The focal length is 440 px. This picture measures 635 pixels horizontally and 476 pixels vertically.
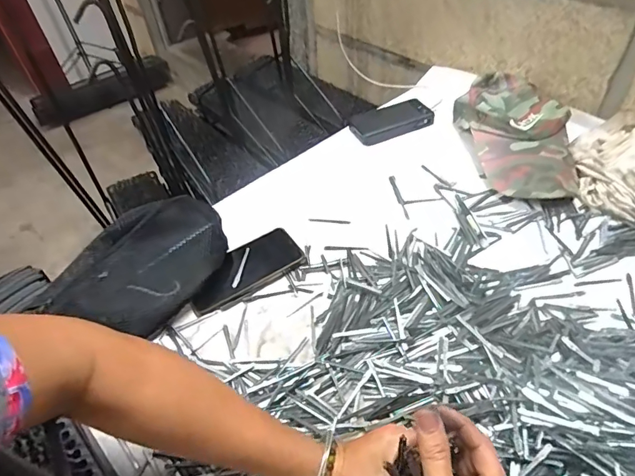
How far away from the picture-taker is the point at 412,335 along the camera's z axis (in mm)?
526

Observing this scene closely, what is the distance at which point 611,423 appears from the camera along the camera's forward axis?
0.39 meters

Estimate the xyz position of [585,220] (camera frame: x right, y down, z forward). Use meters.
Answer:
(0.409, -0.026, 0.649)

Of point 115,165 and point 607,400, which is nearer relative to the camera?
point 607,400

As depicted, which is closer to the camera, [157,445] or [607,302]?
[157,445]

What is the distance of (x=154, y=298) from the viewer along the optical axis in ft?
1.87

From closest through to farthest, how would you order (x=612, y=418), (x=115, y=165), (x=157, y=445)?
(x=157, y=445), (x=612, y=418), (x=115, y=165)

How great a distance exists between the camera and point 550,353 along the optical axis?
469mm

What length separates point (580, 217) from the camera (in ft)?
2.15

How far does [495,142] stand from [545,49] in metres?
0.29

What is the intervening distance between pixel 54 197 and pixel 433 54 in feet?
4.92

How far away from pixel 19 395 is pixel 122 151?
1.80 m

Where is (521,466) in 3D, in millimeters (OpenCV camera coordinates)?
(192, 215, 405)

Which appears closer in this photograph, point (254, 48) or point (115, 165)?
point (115, 165)

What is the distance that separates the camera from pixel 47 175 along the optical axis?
1731 millimetres

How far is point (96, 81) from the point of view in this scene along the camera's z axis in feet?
7.02

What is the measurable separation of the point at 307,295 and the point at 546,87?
2.256ft

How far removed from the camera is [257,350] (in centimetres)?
53.4

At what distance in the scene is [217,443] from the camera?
1.126ft

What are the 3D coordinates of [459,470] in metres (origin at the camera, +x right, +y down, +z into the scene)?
(0.115, 0.189, 0.352)

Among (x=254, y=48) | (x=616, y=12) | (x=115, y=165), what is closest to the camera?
(x=616, y=12)

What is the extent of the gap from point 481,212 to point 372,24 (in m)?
0.72

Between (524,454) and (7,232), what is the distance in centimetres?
170.4
